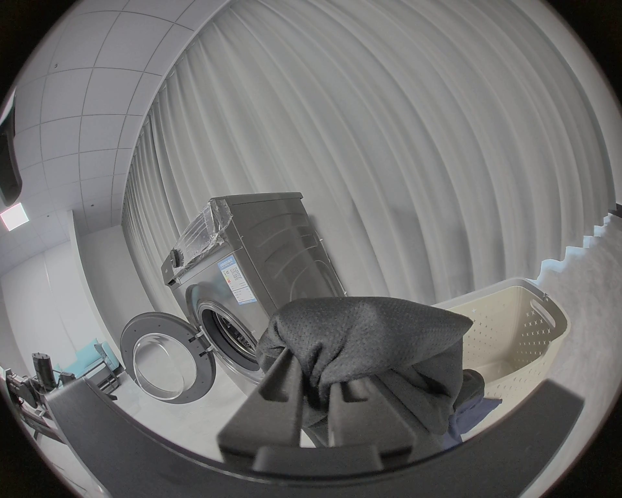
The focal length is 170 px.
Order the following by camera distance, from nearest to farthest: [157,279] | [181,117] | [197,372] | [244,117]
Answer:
[197,372], [244,117], [181,117], [157,279]

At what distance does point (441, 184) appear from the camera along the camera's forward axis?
56.6 centimetres

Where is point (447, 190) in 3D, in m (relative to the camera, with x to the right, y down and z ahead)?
(0.556, -0.236, 0.556)

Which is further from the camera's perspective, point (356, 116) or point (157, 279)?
point (157, 279)

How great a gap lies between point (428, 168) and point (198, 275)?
0.918 meters

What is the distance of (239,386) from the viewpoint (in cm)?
65.4

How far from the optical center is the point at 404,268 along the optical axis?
2.518 ft

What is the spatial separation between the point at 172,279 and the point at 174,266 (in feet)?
0.443

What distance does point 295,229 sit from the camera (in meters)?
0.539

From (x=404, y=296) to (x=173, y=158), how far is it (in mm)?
1981

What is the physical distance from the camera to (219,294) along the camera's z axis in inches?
15.73

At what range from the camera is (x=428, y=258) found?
660mm

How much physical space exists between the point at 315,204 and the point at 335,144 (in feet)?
0.952

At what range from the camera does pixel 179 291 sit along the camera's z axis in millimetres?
543

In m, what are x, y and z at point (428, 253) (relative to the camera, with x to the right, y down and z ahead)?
(0.504, 0.021, 0.638)

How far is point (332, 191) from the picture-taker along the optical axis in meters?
0.798

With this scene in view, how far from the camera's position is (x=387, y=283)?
0.756 metres

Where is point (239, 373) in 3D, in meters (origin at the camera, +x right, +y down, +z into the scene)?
(-0.303, 0.532, 0.575)

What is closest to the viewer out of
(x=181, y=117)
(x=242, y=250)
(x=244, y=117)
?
(x=242, y=250)

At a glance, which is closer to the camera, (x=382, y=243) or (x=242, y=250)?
(x=242, y=250)

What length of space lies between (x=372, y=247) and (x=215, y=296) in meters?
0.675

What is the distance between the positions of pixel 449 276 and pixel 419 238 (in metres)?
0.255
